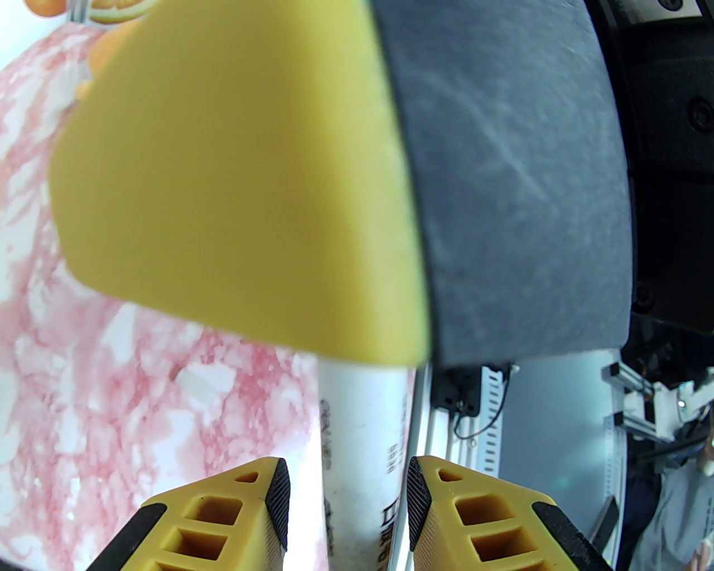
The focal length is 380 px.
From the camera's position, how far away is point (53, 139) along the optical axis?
0.287 meters

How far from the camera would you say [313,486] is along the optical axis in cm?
28.8

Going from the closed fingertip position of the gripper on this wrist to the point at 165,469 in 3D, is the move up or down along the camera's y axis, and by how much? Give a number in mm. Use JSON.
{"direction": "down", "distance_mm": 95}

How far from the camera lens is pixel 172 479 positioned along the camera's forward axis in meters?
0.236

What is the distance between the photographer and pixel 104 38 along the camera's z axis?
277 millimetres

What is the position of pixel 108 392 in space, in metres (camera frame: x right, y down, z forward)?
(-0.187, 0.083, 0.240)

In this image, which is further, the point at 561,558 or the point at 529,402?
the point at 529,402

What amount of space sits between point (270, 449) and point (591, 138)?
31.1 centimetres

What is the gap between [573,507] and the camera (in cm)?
41.8

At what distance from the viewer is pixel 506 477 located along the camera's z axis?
386 millimetres

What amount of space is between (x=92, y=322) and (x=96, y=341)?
0.017 metres

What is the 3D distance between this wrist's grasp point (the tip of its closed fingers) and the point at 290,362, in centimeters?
24.3

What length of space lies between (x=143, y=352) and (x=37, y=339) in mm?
100

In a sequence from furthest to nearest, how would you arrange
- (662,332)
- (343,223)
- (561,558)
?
(662,332), (561,558), (343,223)

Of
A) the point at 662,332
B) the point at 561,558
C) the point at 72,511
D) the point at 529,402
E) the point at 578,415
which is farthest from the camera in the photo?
the point at 662,332

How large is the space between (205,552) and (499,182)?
85mm

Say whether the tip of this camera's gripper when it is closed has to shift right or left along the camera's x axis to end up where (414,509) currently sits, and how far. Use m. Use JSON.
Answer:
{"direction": "right", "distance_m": 0.022}

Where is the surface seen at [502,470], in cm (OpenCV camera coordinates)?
(18.9, 22.4, 38.8)

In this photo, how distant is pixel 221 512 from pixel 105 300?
26.5 cm

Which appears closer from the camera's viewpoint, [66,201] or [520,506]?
[66,201]

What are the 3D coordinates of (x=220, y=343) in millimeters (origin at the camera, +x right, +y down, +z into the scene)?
(-108, 48, 305)

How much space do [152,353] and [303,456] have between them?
15.3cm

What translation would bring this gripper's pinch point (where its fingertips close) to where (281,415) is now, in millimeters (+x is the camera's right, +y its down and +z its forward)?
(-51, 63, 212)

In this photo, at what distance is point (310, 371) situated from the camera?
0.335 metres

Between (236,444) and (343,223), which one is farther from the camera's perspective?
(236,444)

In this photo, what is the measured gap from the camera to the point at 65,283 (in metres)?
0.252

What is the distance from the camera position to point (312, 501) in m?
0.281
